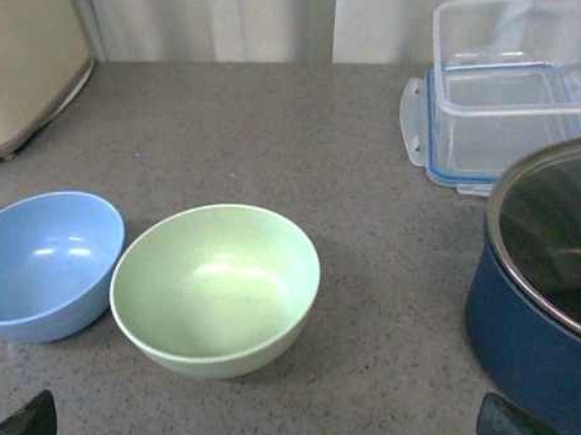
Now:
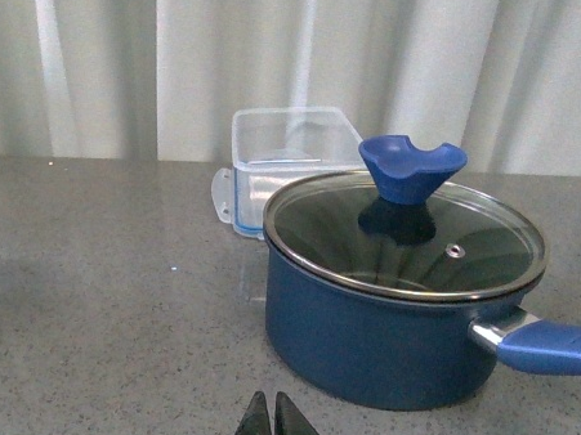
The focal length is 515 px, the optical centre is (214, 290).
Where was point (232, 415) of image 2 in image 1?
[424, 431]
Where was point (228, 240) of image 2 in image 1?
[419, 188]
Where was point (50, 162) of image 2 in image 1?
[214, 70]
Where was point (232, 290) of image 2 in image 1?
[424, 262]
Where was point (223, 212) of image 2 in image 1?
[414, 151]
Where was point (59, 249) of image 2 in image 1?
[234, 195]
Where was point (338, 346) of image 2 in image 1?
[563, 388]
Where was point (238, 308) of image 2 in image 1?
[432, 288]
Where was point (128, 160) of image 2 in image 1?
[298, 64]
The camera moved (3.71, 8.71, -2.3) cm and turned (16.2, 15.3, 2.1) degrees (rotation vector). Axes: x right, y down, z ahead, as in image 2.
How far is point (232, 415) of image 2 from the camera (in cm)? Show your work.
Match in image 1: (424, 431)
Lens distortion: small
Corrected for the turn = (424, 431) rotated by (-16.2, -15.3, -2.1) degrees = (299, 582)
Shift in y = 582 - 415 = 167 px
Pixels from centre = 582 - 290 = 292 px
Depth = (focal length · move down - pixels from centre · move ahead) / shift = (515 · 8.71 - 292 · (-2.3)) / 167 = (4485.65 - (-671.6)) / 167 = 5157.25 / 167 = 30.9 cm
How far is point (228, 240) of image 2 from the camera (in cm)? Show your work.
Match in image 1: (419, 188)
Lens distortion: small
Corrected for the turn = (419, 188) rotated by (-16.2, -15.3, -2.1) degrees = (268, 333)
Shift in y = 333 - 240 = 93 px
Pixels from centre = 333 - 290 = 43 px
Depth = (focal length · move down - pixels from centre · move ahead) / shift = (515 · 8.71 - 43 · (-2.3)) / 93 = (4485.65 - (-98.9)) / 93 = 4584.55 / 93 = 49.3 cm
